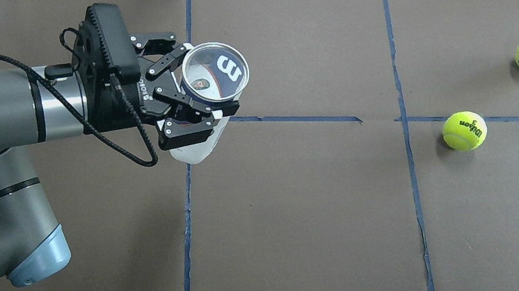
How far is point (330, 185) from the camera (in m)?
0.855
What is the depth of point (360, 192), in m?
0.851
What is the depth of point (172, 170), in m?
0.861
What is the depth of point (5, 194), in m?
0.536
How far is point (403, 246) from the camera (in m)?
0.818
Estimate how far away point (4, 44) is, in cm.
94.7
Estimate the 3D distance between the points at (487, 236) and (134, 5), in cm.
78.0
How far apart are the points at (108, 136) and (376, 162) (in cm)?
48.2
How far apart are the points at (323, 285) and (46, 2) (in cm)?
76.3
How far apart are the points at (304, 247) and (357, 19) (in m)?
0.486
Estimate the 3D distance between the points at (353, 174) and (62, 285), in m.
0.532
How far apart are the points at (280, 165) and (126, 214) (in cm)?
28.3
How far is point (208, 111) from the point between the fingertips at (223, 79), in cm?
6.6
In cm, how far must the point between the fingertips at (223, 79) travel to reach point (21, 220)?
28.3
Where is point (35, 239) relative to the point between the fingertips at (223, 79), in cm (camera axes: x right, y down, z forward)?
-21.2, 18.7, -3.9
